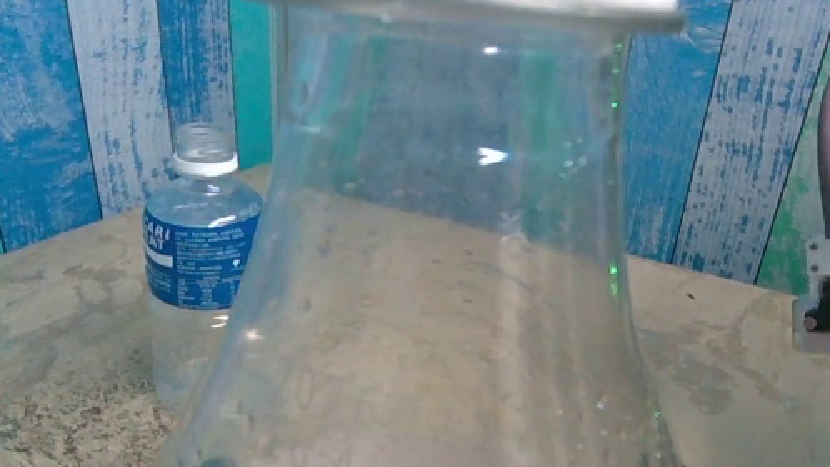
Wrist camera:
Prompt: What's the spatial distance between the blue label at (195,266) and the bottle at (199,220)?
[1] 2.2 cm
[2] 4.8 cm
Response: [1]

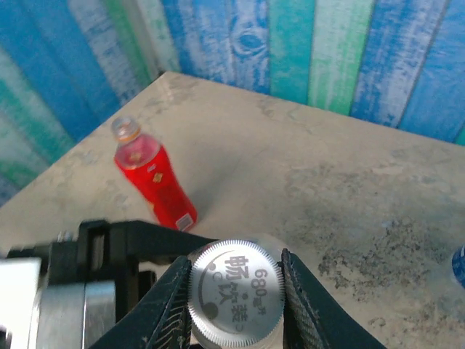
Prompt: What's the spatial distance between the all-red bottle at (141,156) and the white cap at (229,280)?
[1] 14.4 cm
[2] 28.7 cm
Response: [2]

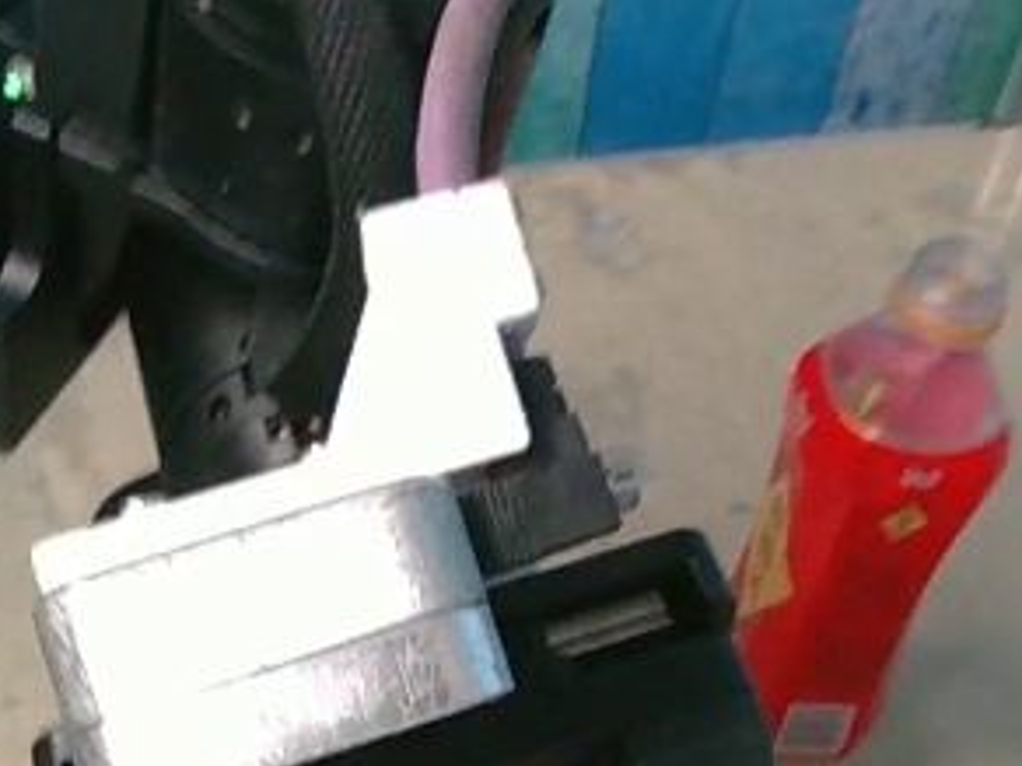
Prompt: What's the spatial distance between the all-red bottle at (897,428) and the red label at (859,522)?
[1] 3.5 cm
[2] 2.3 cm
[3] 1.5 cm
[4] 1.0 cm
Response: [1]

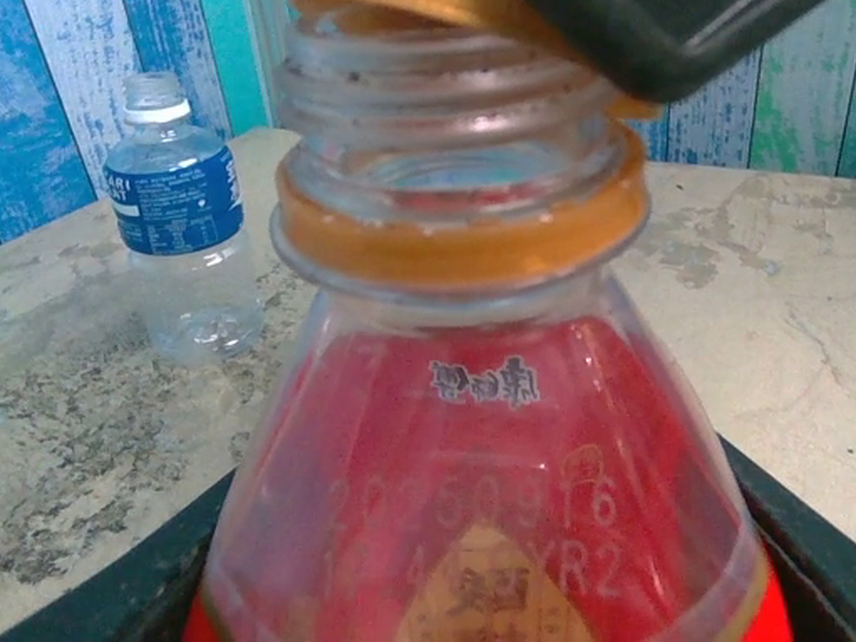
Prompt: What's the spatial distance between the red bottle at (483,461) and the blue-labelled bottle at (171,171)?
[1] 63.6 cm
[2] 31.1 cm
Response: [2]

